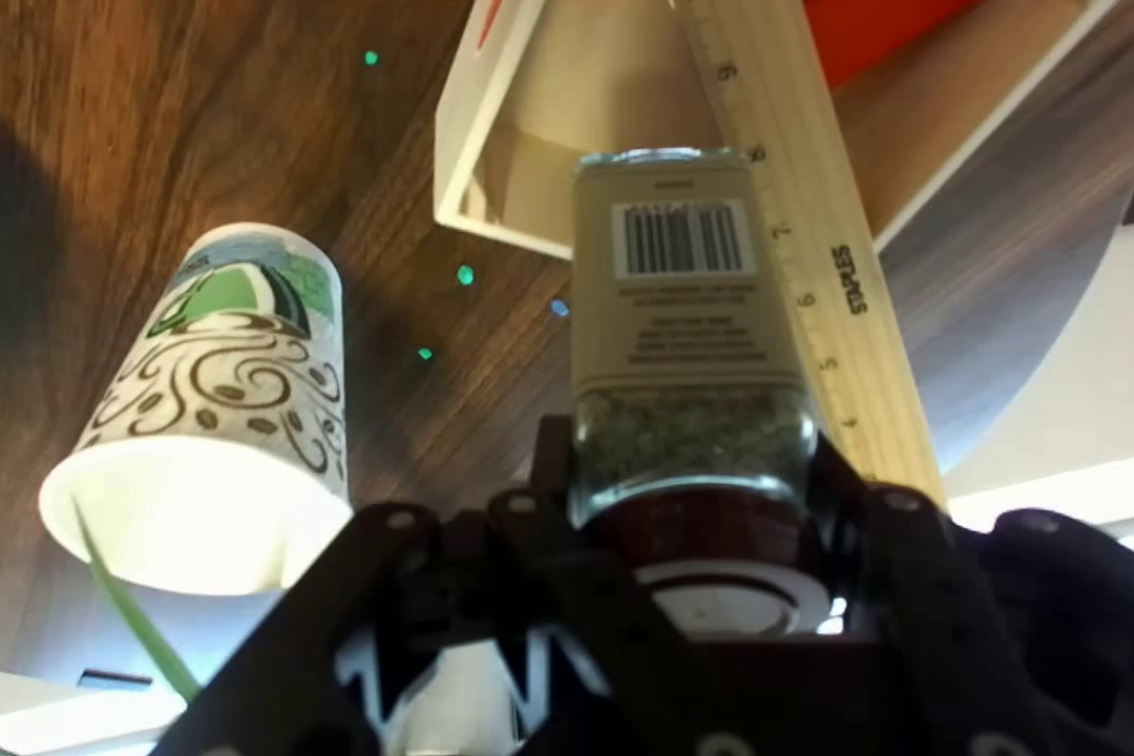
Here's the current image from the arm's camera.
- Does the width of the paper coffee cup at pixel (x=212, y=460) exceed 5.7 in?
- No.
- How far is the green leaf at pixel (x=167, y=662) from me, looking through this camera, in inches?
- 8.5 in.
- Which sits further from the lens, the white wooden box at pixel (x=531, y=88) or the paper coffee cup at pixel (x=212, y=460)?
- The white wooden box.
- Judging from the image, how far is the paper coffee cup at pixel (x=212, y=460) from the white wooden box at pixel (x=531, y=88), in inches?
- 6.0 in.
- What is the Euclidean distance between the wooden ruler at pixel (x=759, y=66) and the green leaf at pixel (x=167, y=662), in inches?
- 9.1 in.
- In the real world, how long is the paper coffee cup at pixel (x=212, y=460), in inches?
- 5.1 in.
